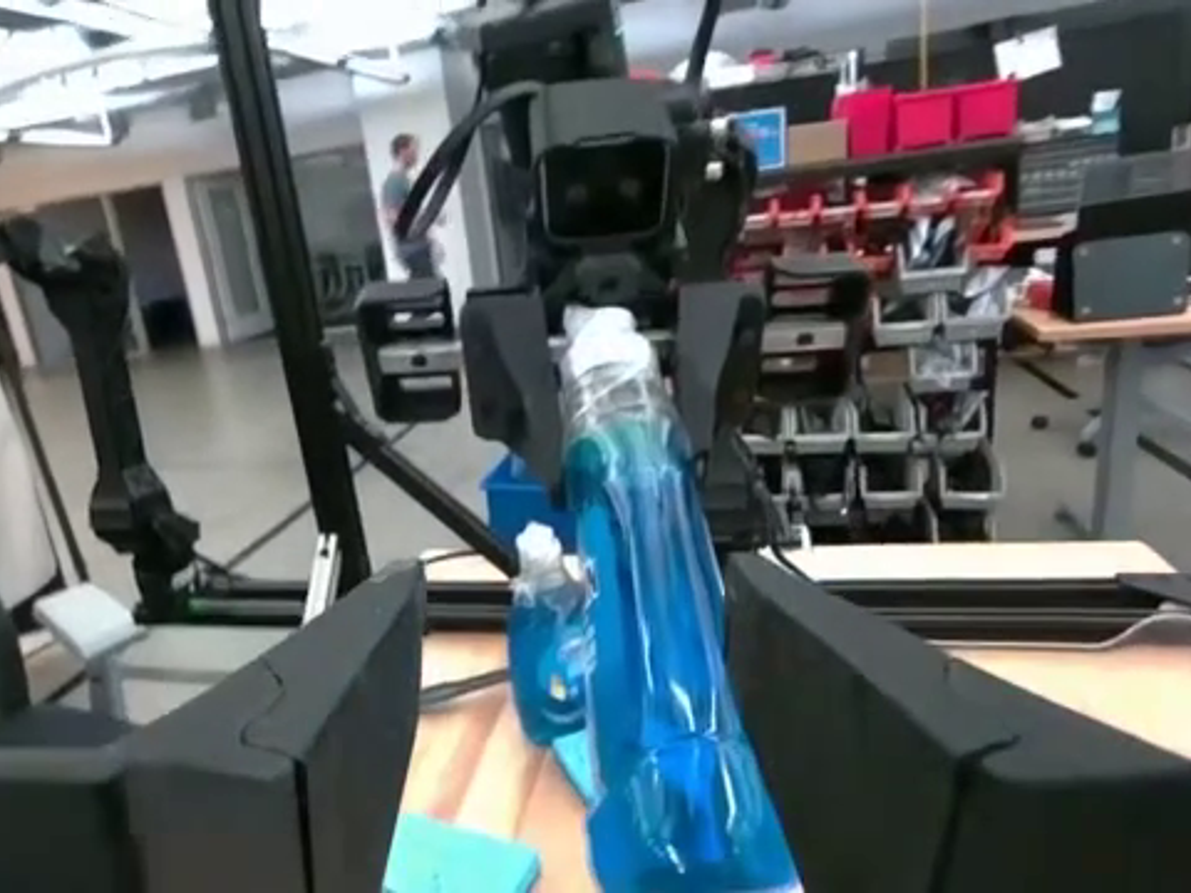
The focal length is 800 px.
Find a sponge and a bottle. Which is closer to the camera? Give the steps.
Sponge: pixel (445, 859), depth ≈ 49.3 cm
Bottle: pixel (549, 594), depth ≈ 57.7 cm
Compare the depths: 49.3 < 57.7
Answer: sponge
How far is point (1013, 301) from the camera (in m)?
2.040
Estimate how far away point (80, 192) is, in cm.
511.6
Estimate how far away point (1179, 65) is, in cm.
360.9
